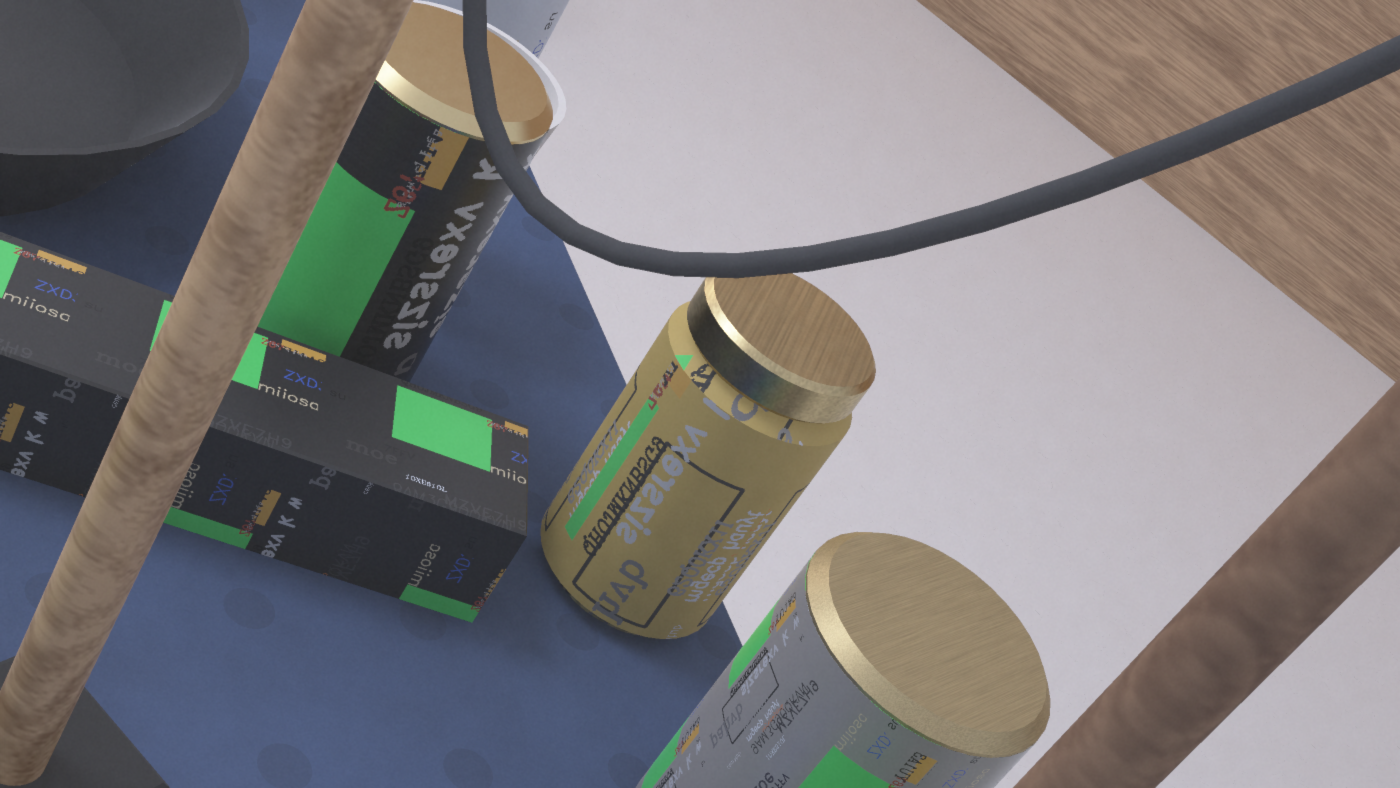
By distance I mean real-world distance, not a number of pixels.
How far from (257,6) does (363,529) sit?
32.2 centimetres

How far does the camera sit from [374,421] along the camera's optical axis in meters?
0.531

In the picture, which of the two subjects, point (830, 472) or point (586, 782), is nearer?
point (586, 782)

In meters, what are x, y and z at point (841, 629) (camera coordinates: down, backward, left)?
(0.058, -0.448, -0.035)

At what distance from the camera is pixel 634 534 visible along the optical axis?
1.814 feet

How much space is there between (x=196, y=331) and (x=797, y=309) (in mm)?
243

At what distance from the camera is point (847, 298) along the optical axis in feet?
7.330

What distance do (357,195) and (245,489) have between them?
0.302 feet

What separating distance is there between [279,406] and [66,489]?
6.2cm

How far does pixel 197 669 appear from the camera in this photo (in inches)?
19.04

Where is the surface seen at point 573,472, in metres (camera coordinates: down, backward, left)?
(0.025, -0.579, 0.040)

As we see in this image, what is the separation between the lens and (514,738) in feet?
1.714

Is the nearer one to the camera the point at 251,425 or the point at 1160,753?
the point at 1160,753

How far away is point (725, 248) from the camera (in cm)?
217.3

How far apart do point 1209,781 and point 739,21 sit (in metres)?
1.376

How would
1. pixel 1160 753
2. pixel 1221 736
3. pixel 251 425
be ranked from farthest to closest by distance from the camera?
1. pixel 1221 736
2. pixel 251 425
3. pixel 1160 753

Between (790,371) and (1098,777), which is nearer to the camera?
(1098,777)

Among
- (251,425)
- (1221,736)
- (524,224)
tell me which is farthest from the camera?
(1221,736)

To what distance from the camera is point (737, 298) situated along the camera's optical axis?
535 millimetres

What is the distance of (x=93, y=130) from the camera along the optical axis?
0.631 meters

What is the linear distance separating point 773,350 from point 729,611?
1156 millimetres

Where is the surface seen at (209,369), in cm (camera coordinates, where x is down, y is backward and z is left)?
(-0.5, -34.5, 9.3)

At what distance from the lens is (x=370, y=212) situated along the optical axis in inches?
21.05
